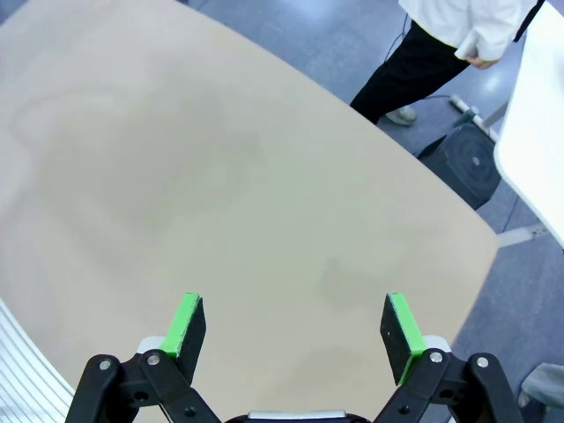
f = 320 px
pixel 489,118 depth ... 1492 millimeters
estimated depth of pixel 425,224 ... 451 millimeters
pixel 469,152 distance to camera ... 1049 millimeters
pixel 437,125 z-depth ... 1576 millimeters
distance pixel 425,224 to pixel 469,152 ... 815 millimeters
distance from camera to pixel 447,119 ... 1600 millimeters
distance from pixel 447,119 to pixel 207,241 ... 1687 millimeters
pixel 29,255 depth (from camera) ... 370 millimeters
